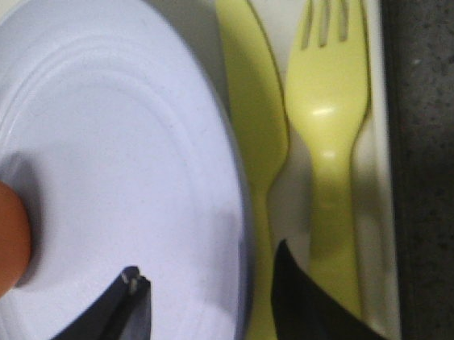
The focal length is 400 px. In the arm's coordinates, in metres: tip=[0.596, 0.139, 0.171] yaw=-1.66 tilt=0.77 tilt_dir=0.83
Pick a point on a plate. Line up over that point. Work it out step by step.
Plate: at (87, 106)
Where the gripper would land: (247, 282)
Offset right in the picture ~ -0.095 m
Offset up in the picture ~ 0.078 m
Picture right, in the arm's axes = (cos(yaw), sin(yaw)) = (cos(-1.66), sin(-1.66)) = (-0.089, -0.996)
Picture up, in the arm's axes = (-sin(yaw), cos(yaw)) = (0.996, -0.089)
Move = offset right * picture right + offset up * picture up = -0.095 * (-0.089, -0.996) + 0.078 * (0.996, -0.089) = (0.086, 0.088) m
Target = tip + move = (0.596, 0.139) + (0.086, 0.088) = (0.682, 0.227) m
Distance to move = sqrt(0.086**2 + 0.088**2) = 0.123 m
Lined up already (within 0.02 m)? 0.123 >= 0.02, so no
